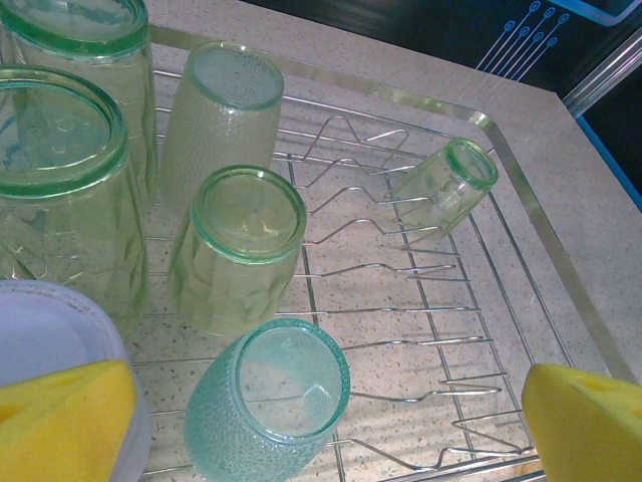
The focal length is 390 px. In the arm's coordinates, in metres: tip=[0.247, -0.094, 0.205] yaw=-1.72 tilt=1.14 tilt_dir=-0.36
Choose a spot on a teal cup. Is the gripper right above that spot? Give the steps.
Teal cup: pixel (266, 407)
Going straight down, the gripper lands at: (251, 431)
Offset right in the image ≈ 0.005 m
Offset up in the image ≈ 0.009 m
Image right, in the arm's axes = (cos(yaw), sin(yaw)) = (cos(-1.72), sin(-1.72)) = (-0.149, -0.989)
Image up, in the arm's axes = (-sin(yaw), cos(yaw)) = (0.989, -0.149)
Move = offset right · image right + offset up · image up = 0.005 · (-0.149, -0.989) + 0.009 · (0.989, -0.149) = (0.008, -0.006) m
New position = tip + move = (0.247, -0.094) + (0.008, -0.006) = (0.255, -0.100) m
Distance to move = √(0.008² + (-0.006)²) = 0.010 m
Lined up (within 0.02 m)? 0.010 < 0.02, so yes
